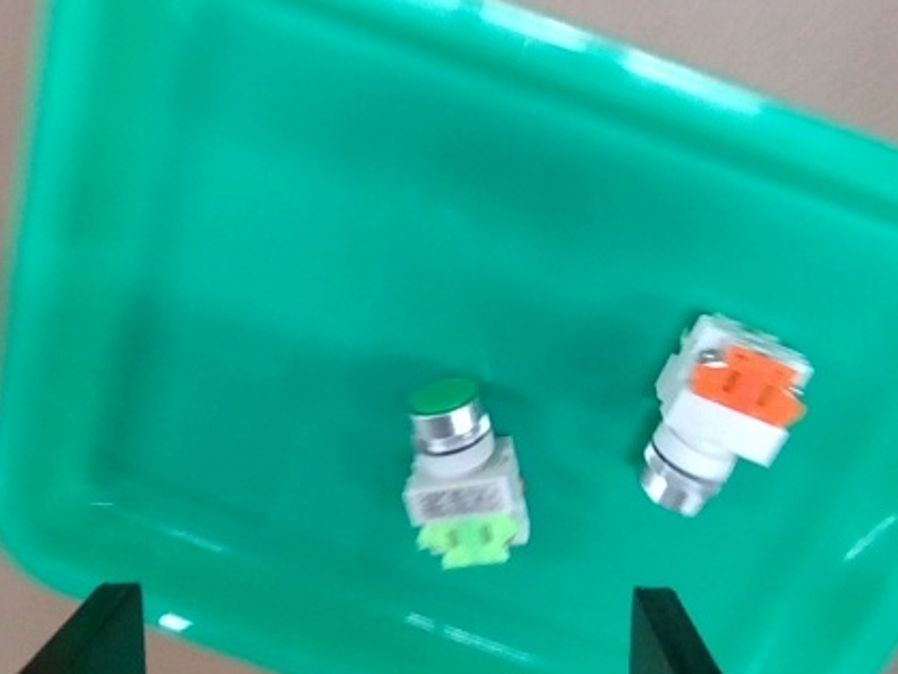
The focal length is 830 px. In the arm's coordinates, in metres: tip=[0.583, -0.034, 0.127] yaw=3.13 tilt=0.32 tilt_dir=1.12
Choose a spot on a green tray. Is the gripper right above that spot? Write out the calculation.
Green tray: at (334, 180)
Going straight down, the gripper lands at: (468, 316)
Offset right in the image ≈ -0.046 m
Offset up in the image ≈ 0.048 m
Image right, in the arm's axes = (cos(yaw), sin(yaw)) = (cos(3.13), sin(3.13)) = (-1.000, 0.012)
Image up, in the arm's axes = (-sin(yaw), cos(yaw)) = (-0.012, -1.000)
Move = offset right × image right + offset up × image up = -0.046 × (-1.000, 0.012) + 0.048 × (-0.012, -1.000) = (0.045, -0.049) m
Target = tip + move = (0.583, -0.034) + (0.045, -0.049) = (0.628, -0.083) m
Length of the move = √(0.045² + (-0.049)²) = 0.067 m
Lined up (within 0.02 m)? 0.067 ≥ 0.02, so no
